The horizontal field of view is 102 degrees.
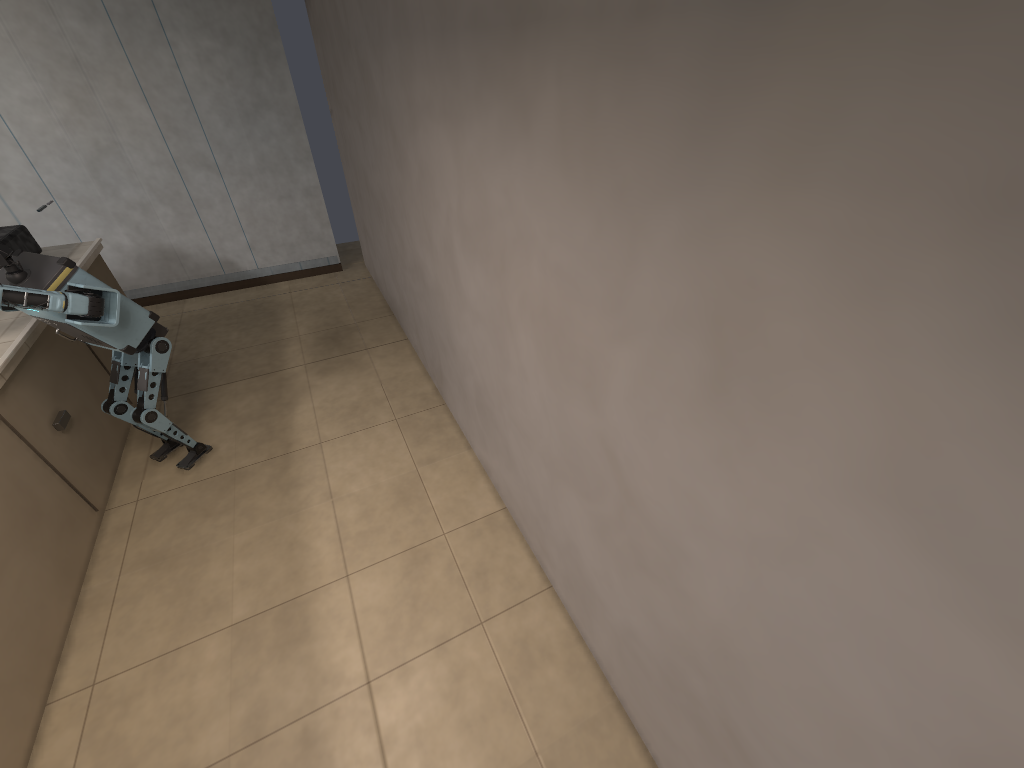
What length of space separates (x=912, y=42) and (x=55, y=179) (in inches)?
213.65

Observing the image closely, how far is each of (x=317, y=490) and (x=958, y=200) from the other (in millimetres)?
2704

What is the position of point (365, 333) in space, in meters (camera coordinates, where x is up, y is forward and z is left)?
(0.463, 3.836, 1.344)

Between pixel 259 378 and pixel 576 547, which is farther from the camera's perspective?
pixel 259 378

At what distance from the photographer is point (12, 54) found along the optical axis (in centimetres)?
307.2

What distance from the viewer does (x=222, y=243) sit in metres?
4.29

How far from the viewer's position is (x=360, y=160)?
133.25 inches

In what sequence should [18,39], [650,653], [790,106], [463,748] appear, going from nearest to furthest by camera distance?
[790,106] < [650,653] < [463,748] < [18,39]

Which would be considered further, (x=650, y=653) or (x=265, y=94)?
(x=265, y=94)

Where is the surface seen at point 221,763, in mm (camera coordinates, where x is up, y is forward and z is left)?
(-1368, 1508, 1047)

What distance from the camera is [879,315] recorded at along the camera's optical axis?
51.5 centimetres

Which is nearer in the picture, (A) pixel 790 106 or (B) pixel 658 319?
(A) pixel 790 106

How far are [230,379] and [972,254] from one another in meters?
3.94

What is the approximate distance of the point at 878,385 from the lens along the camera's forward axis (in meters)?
0.54

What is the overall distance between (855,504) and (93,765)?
2502 mm

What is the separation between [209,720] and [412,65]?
2.71 metres

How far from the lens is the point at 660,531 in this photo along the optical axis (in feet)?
3.50

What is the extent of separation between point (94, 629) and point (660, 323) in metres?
2.68

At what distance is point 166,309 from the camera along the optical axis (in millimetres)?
4212

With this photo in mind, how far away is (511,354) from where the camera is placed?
5.377 feet

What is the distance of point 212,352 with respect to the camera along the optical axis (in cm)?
359.8

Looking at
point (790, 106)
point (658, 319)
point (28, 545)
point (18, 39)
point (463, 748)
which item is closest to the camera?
point (790, 106)

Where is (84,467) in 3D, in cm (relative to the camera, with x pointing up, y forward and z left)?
(-45.8, 229.2, 234.3)
